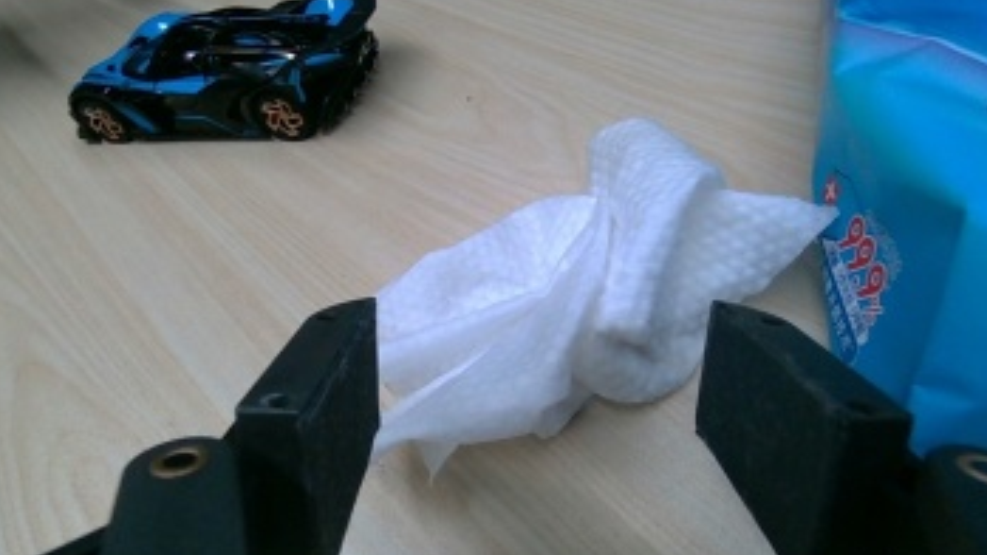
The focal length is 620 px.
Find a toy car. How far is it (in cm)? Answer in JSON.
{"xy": [236, 72], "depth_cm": 23.4}
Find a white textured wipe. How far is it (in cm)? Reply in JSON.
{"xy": [550, 315], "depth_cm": 10.7}
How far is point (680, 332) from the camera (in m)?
0.129
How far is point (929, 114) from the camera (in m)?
0.113
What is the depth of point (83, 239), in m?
0.228
